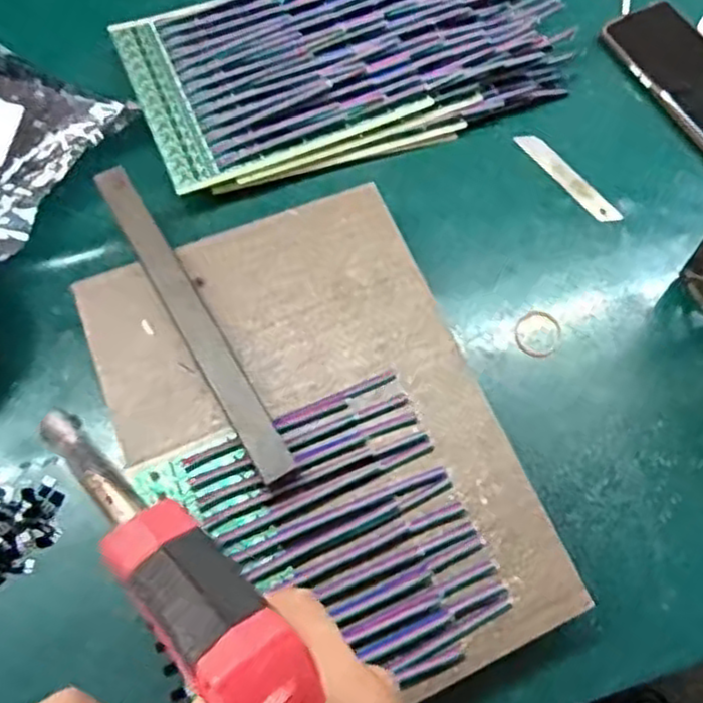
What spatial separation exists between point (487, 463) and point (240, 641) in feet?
0.735

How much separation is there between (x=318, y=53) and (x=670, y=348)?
1.113ft

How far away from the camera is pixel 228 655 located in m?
0.214

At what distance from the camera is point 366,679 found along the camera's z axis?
10.39 inches

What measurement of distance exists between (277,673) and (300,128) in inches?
15.76

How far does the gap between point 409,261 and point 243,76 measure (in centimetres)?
20.4

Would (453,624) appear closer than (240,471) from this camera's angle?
Yes

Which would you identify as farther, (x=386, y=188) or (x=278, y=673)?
(x=386, y=188)

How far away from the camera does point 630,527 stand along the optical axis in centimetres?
42.3

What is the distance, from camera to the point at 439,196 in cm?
52.0

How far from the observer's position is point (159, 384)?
1.459ft

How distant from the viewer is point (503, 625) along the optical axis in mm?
377

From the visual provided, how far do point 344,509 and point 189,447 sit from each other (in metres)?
0.095

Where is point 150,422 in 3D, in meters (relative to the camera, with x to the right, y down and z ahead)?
(-0.111, 0.039, 0.435)

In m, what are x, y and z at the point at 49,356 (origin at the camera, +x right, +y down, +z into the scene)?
(-0.184, 0.001, 0.485)

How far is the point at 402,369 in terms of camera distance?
0.438 metres

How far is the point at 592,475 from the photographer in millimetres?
437

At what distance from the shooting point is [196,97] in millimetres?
542

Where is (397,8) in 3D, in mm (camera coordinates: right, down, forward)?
(39, -273, 557)

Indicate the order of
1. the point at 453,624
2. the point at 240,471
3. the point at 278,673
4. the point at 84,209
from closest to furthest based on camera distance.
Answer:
the point at 278,673, the point at 453,624, the point at 240,471, the point at 84,209

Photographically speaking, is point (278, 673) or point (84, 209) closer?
point (278, 673)

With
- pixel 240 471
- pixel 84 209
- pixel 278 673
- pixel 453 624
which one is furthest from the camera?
pixel 84 209

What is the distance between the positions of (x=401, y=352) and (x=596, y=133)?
25.7cm
